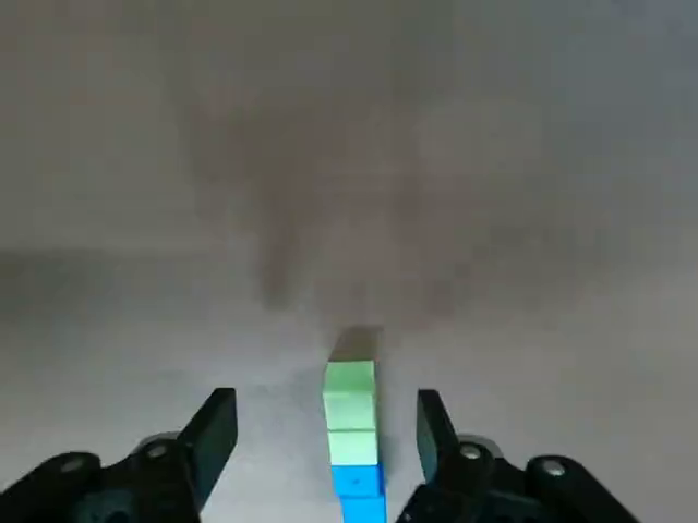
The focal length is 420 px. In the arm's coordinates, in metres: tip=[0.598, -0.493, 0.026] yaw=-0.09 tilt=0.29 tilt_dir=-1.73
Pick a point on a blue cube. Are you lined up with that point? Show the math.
Blue cube: at (358, 484)
Where the gripper would land: (329, 396)
Gap right in the image ≈ 0.010 m
Gap up in the image ≈ -0.047 m
Image right, in the arm's axes = (cos(yaw), sin(yaw)) = (cos(-0.09), sin(-0.09)) = (0.996, -0.090)
Image up, in the arm's axes = (-sin(yaw), cos(yaw)) = (0.090, 0.996)
Move = gap right × image right + gap up × image up = 0.010 × (0.996, -0.090) + (-0.047) × (0.090, 0.996) = (0.006, -0.048) m
Target = tip + move = (0.598, -0.493) + (0.006, -0.048) = (0.604, -0.541) m
Distance to move = √(0.006² + (-0.048)²) = 0.048 m
Lined up (within 0.02 m)? 0.048 ≥ 0.02, so no
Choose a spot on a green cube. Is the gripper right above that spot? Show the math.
Green cube: at (351, 404)
Where the gripper would land: (329, 396)
Gap right in the image ≈ 0.008 m
Gap up in the image ≈ -0.003 m
Image right, in the arm's axes = (cos(yaw), sin(yaw)) = (cos(-0.09), sin(-0.09)) = (0.996, -0.090)
Image up, in the arm's axes = (-sin(yaw), cos(yaw)) = (0.090, 0.996)
Move = gap right × image right + gap up × image up = 0.008 × (0.996, -0.090) + (-0.003) × (0.090, 0.996) = (0.008, -0.004) m
Target = tip + move = (0.598, -0.493) + (0.008, -0.004) = (0.606, -0.497) m
Distance to move = √(0.008² + (-0.004)²) = 0.009 m
Lined up (within 0.02 m)? 0.009 < 0.02, so yes
